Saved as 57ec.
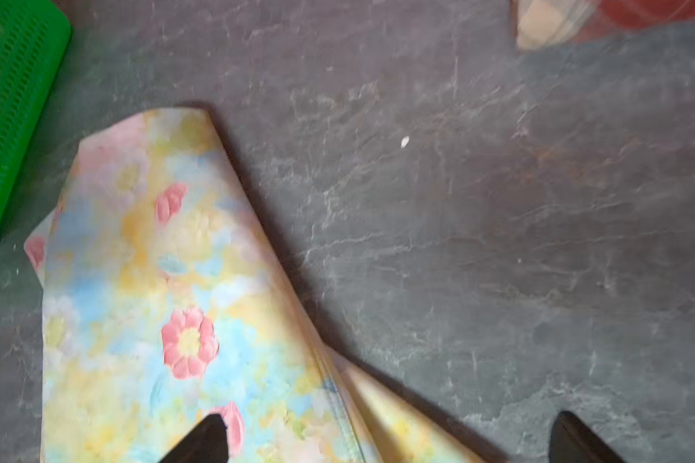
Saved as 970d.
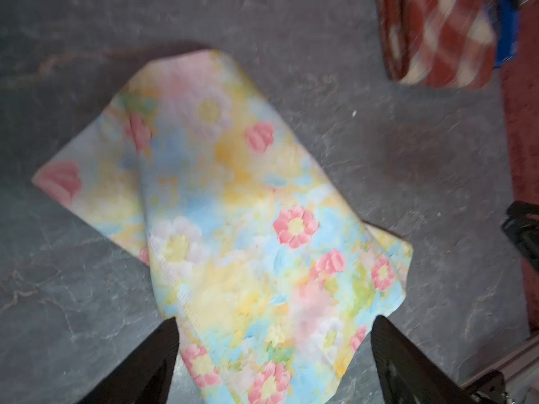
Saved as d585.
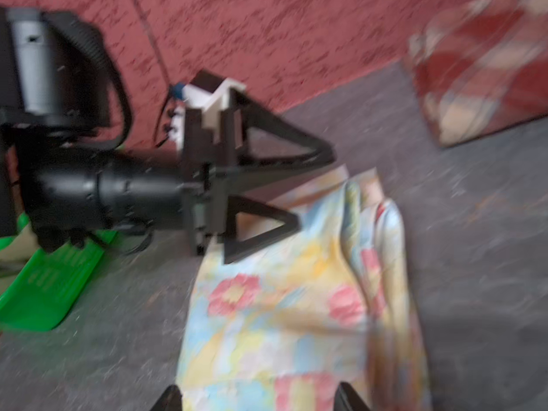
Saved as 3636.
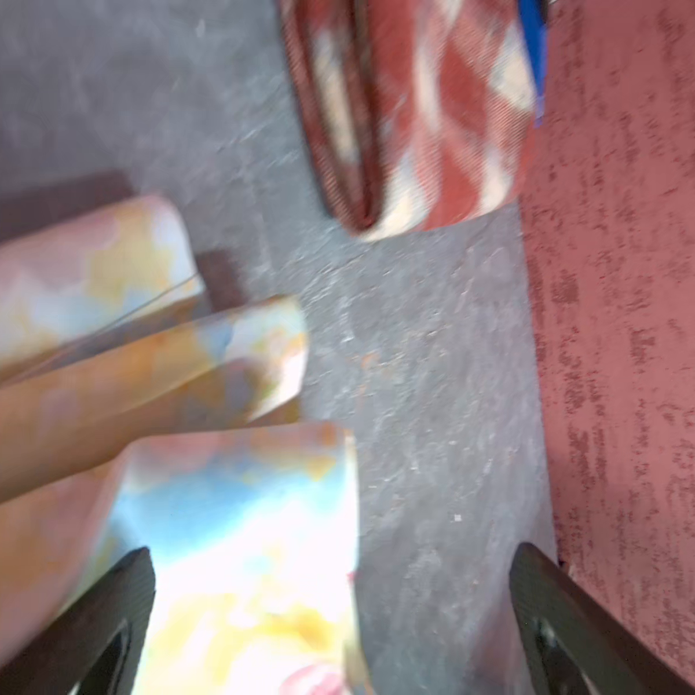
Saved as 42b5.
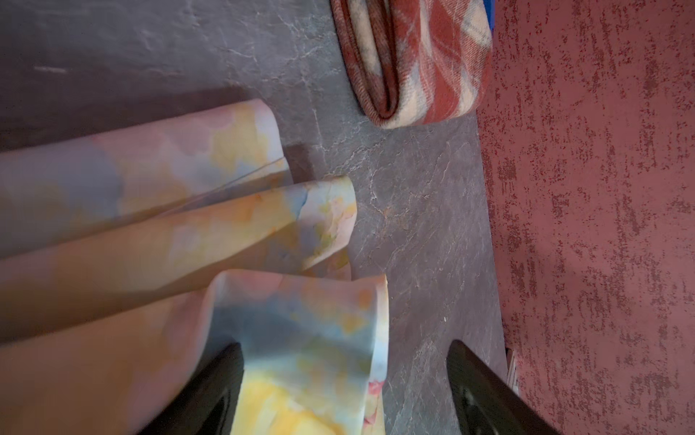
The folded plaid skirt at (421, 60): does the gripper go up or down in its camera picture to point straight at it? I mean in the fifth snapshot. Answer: up
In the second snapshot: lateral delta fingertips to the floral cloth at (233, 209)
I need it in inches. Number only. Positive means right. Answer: -1.5
